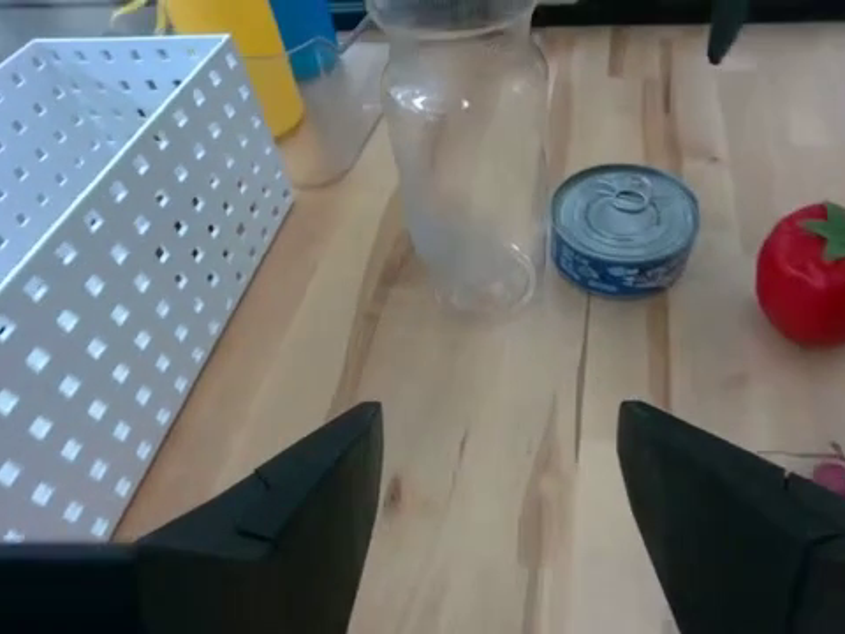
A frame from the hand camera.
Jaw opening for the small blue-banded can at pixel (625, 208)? About 7.8 centimetres
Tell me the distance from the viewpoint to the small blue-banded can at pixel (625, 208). About 33.1 centimetres
